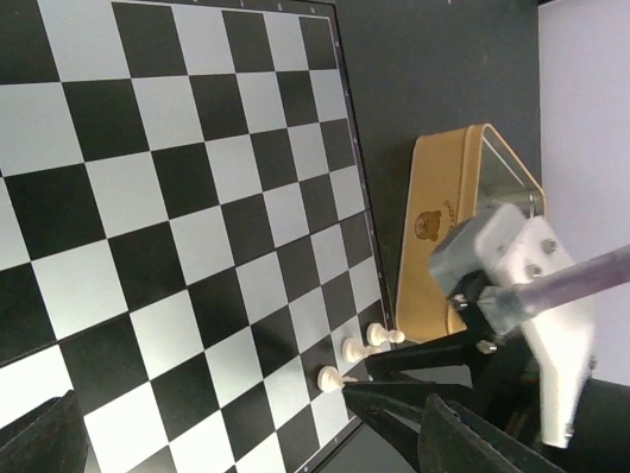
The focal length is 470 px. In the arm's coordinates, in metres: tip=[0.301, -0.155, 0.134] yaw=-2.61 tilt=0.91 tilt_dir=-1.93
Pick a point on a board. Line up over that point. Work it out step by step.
Board: at (119, 201)
Spot straight below the gripper: (50, 366)
Offset right in the image ≈ 0.025 m
Offset up in the image ≈ 0.066 m
Image right, in the arm's axes = (cos(yaw), sin(yaw)) = (cos(-2.61), sin(-2.61)) = (-0.862, -0.507)
Image up, in the arm's axes = (-sin(yaw), cos(yaw)) = (0.507, -0.862)
Move = offset right · image right + offset up · image up = 0.025 · (-0.862, -0.507) + 0.066 · (0.507, -0.862) = (0.012, -0.070) m
New position = tip + move = (0.301, -0.155) + (0.012, -0.070) = (0.313, -0.225) m
Distance to move = √(0.012² + (-0.070)²) = 0.071 m
Lined up before the move (within 0.02 m)? 0.071 ≥ 0.02, so no
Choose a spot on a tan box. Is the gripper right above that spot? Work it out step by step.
Tan box: at (467, 171)
Spot straight below the gripper: (50, 366)
Offset right in the image ≈ 0.299 m
Offset up in the image ≈ 0.126 m
Image right, in the arm's axes = (cos(yaw), sin(yaw)) = (cos(-2.61), sin(-2.61)) = (-0.862, -0.507)
Image up, in the arm's axes = (-sin(yaw), cos(yaw)) = (0.507, -0.862)
Move = offset right · image right + offset up · image up = 0.299 · (-0.862, -0.507) + 0.126 · (0.507, -0.862) = (-0.194, -0.260) m
New position = tip + move = (0.301, -0.155) + (-0.194, -0.260) = (0.107, -0.415) m
Distance to move = √((-0.194)² + (-0.260)²) = 0.324 m
Lined up (within 0.02 m)? 0.324 ≥ 0.02, so no
